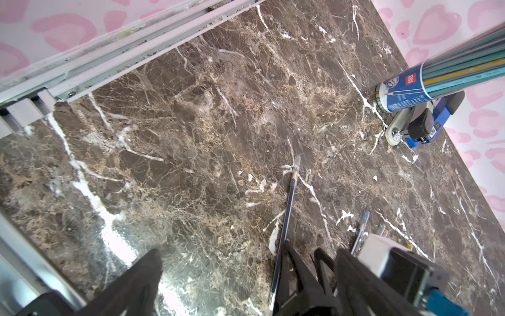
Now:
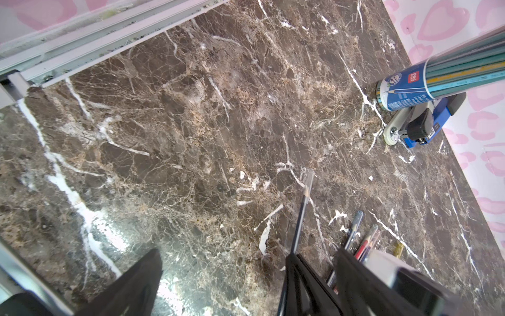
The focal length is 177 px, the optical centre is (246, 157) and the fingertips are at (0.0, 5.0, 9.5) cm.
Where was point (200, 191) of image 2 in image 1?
[210, 193]
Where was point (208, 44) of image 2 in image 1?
[215, 57]
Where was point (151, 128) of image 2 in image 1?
[165, 135]
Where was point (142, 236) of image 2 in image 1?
[158, 238]
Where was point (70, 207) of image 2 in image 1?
[92, 210]
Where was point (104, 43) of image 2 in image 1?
[121, 61]
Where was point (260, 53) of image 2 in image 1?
[263, 63]
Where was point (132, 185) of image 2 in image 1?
[148, 189]
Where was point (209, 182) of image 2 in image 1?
[219, 185]
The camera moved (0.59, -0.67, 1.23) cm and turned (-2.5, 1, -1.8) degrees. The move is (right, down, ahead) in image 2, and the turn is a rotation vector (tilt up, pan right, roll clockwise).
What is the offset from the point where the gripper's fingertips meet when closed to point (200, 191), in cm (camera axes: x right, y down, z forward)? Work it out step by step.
Match in image 1: (210, 193)
Lens distortion: small
Without the rotation = (210, 193) rotated by (2.5, -1, 1.8) degrees = (206, 184)
Shift in y = 184 - 191 = -7 px, too small to triangulate
Depth by eye ~ 22.4 cm
Right of the camera ~ -5.9 cm
Down from the camera ~ 4.0 cm
Offset = (right, down, depth) - fingertips = (-5.9, 4.0, 22.4) - (0.0, 5.0, 9.5) = (-5.9, -1.0, 12.9) cm
Would the fingertips close on that exact spot? no
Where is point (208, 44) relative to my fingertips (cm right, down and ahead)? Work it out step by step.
Match in image 1: (215, 57)
Lens distortion: small
Without the rotation = (215, 57) rotated by (2.5, -1, 1.8) degrees = (214, 45)
Shift in x = 214 - 208 = 6 px, too small to triangulate
Depth by eye ~ 24.3 cm
Right of the camera ~ -5.3 cm
Down from the camera ~ -14.5 cm
Offset = (right, down, depth) - fingertips = (-5.3, -14.5, 24.3) - (0.0, 5.0, 9.5) = (-5.3, -19.5, 14.8) cm
Would the fingertips close on that exact spot? no
